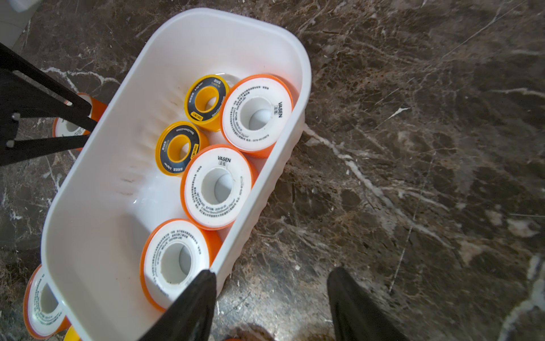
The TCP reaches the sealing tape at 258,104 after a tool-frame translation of 1.4 centimeters left, 5.8 centimeters up and 12.7 centimeters forward.
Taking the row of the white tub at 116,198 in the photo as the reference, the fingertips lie below it.
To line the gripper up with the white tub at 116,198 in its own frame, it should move 16.8 centimeters left and 2.9 centimeters down.
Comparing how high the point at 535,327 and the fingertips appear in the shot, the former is lower.
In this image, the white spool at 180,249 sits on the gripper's left.
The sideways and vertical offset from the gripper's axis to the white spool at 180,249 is 8.7 centimeters left and 5.6 centimeters down.
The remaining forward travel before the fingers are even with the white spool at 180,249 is 6.7 centimeters.
